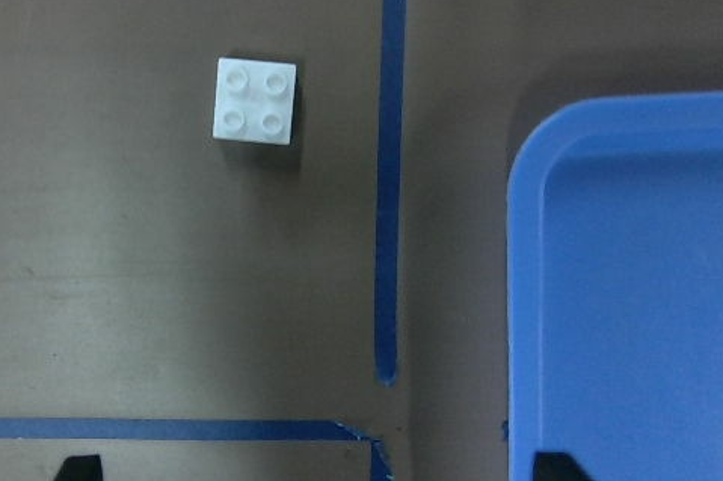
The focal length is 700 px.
If this image were displayed normally, would the part of the blue tray near (627,204) show up on the left or right half?
right

For someone behind the camera facing the same way, is the blue tray near (627,204) on their left-hand side?
no

